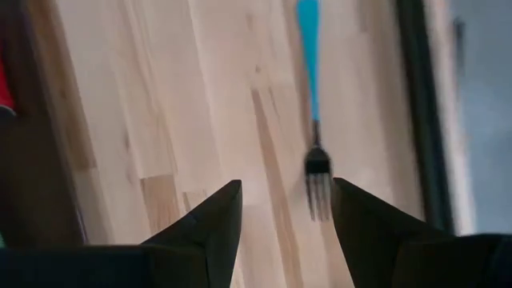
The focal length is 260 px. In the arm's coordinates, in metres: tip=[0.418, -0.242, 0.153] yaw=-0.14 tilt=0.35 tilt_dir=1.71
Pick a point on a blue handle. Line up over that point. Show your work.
Blue handle: pixel (306, 12)
Spot straight below the gripper: (287, 161)
Error right in the picture ≈ 0.017 m
Error up in the picture ≈ 0.139 m
Picture right, in the arm's axes = (cos(yaw), sin(yaw)) = (cos(-0.14), sin(-0.14)) = (0.990, -0.140)
Picture up, in the arm's axes = (-sin(yaw), cos(yaw)) = (0.140, 0.990)
Move = error right * picture right + error up * picture up = 0.017 * (0.990, -0.140) + 0.139 * (0.140, 0.990) = (0.036, 0.135) m
Goal = tip + move = (0.418, -0.242) + (0.036, 0.135) = (0.454, -0.107) m
Distance to move = sqrt(0.036^2 + 0.135^2) = 0.140 m
Already lined up (within 0.02 m)? 0.140 >= 0.02, so no
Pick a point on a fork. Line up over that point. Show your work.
Fork: pixel (317, 161)
Spot straight below the gripper: (287, 161)
Error right in the picture ≈ 0.028 m
Error up in the picture ≈ 0.000 m
Picture right, in the arm's axes = (cos(yaw), sin(yaw)) = (cos(-0.14), sin(-0.14)) = (0.990, -0.140)
Picture up, in the arm's axes = (-sin(yaw), cos(yaw)) = (0.140, 0.990)
Move = error right * picture right + error up * picture up = 0.028 * (0.990, -0.140) + 0.000 * (0.140, 0.990) = (0.028, -0.004) m
Goal = tip + move = (0.418, -0.242) + (0.028, -0.004) = (0.446, -0.246) m
Distance to move = sqrt(0.028^2 + (-0.004)^2) = 0.028 m
Already lined up (within 0.02 m)? 0.028 >= 0.02, so no
